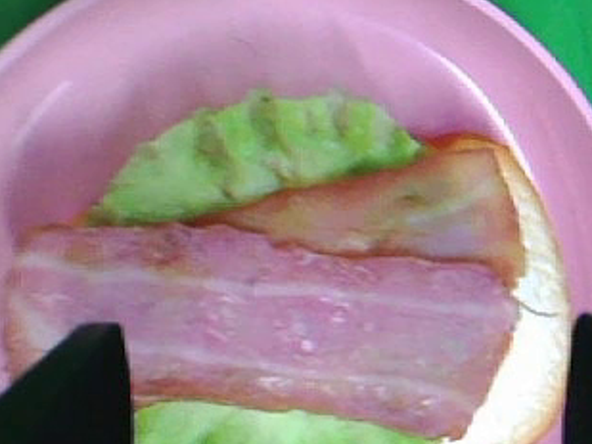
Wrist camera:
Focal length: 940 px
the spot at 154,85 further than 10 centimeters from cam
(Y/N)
Y
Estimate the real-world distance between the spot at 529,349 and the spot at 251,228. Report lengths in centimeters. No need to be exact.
Roughly 9 centimeters in a straight line.
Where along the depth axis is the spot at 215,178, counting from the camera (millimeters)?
The depth is 238 millimeters.
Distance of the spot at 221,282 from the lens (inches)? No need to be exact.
Roughly 9 inches.
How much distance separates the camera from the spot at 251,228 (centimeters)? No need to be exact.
24 centimeters from the camera.
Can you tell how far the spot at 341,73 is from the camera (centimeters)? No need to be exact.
Looks like 27 centimeters.
